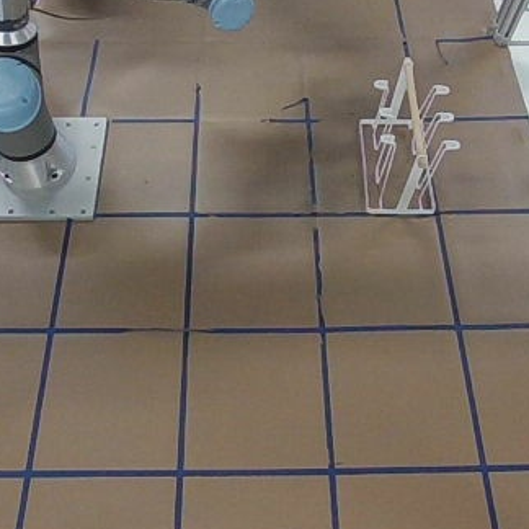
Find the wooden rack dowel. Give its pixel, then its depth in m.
(418, 146), 1.031 m
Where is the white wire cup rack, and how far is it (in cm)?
(400, 160), 123.2 cm
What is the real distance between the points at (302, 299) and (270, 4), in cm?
79.8
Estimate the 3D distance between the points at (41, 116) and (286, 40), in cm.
62.4
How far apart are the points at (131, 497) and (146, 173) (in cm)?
61.2
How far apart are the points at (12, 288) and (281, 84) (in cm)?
71.5
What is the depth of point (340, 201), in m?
1.191
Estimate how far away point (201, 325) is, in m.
1.065
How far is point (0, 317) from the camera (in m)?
1.076
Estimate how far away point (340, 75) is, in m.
1.358
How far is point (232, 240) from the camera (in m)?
1.150
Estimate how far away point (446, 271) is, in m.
1.115
